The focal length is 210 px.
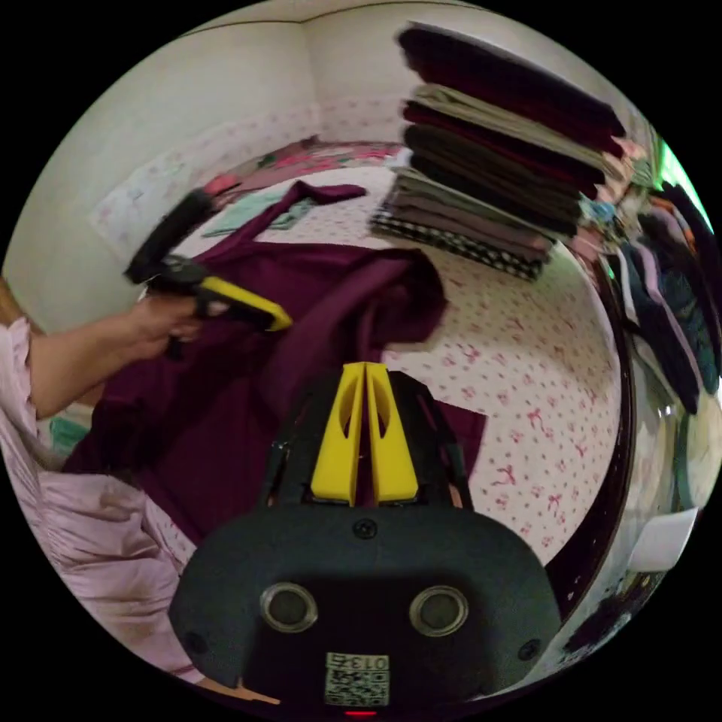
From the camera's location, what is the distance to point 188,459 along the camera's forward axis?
0.694ft

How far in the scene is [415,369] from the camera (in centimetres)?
24.9

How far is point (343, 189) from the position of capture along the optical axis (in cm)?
47.7

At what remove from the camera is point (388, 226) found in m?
0.357

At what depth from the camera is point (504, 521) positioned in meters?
0.161

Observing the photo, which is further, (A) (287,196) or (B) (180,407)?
(A) (287,196)

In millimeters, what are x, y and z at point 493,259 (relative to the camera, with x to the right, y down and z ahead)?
(242, -194, 314)

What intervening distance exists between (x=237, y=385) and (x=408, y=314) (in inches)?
9.69

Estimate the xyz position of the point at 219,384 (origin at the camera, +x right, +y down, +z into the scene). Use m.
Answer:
(-0.196, 0.026, 0.250)

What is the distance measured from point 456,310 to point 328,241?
0.289 metres

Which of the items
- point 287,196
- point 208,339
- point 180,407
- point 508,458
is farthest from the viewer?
point 287,196

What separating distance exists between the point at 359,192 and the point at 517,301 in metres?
0.504

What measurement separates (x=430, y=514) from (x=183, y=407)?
34.3cm

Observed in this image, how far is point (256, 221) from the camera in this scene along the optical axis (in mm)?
418

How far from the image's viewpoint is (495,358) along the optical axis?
246mm

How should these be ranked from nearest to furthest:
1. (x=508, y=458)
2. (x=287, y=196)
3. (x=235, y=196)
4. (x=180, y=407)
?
(x=508, y=458)
(x=180, y=407)
(x=287, y=196)
(x=235, y=196)

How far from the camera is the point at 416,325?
0.269 metres

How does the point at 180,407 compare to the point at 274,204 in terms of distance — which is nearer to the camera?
the point at 180,407

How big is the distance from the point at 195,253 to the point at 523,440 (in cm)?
84.9

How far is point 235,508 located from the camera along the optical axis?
0.612 feet

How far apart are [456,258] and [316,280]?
256 mm

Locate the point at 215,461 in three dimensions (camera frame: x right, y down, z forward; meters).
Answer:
(-0.183, 0.119, 0.210)
